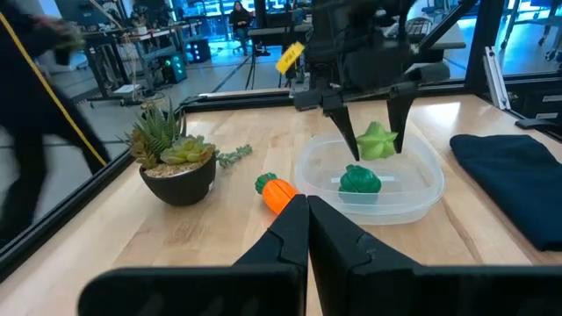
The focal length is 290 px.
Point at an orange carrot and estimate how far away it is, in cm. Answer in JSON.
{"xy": [277, 192], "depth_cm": 34.4}
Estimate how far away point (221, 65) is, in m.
4.911
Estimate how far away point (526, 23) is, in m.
4.168
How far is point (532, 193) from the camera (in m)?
0.325
